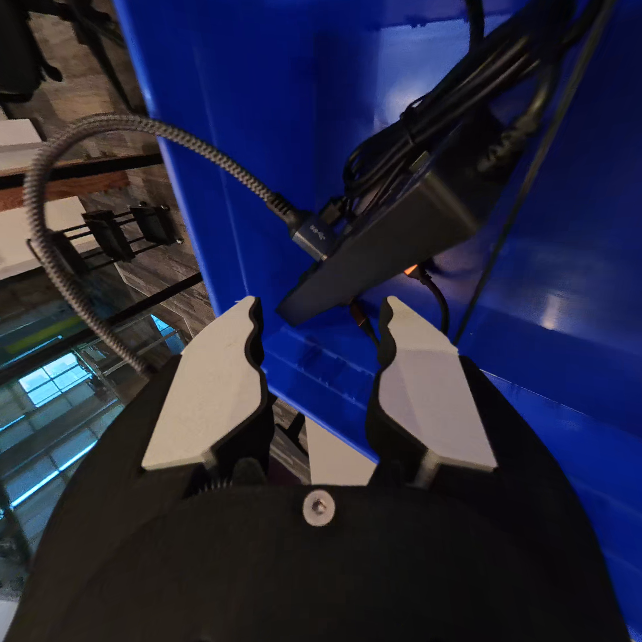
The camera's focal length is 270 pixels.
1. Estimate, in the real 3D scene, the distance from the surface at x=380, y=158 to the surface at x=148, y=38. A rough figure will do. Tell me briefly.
approx 0.11 m
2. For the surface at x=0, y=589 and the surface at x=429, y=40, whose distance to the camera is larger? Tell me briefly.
the surface at x=0, y=589
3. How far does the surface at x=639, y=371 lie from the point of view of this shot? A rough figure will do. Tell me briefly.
Depth: 0.15 m.
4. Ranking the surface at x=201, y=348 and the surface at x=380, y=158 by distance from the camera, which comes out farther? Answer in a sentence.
I'd go with the surface at x=380, y=158.
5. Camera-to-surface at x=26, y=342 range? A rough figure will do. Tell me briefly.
3.46 m from the camera.
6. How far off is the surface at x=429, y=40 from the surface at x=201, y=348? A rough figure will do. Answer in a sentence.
It's about 0.17 m.
